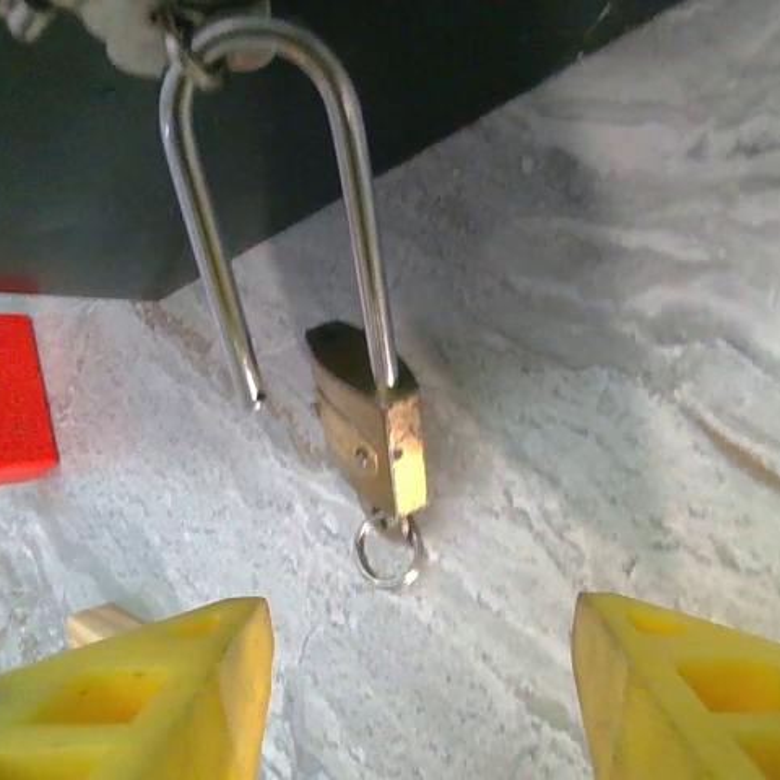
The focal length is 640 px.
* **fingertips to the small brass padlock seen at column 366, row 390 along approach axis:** 24 millimeters
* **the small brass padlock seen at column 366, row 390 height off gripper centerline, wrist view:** up 27 millimeters
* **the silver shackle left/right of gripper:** left
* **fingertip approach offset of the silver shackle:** 9 millimeters
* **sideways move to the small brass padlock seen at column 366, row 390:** left 8 millimeters
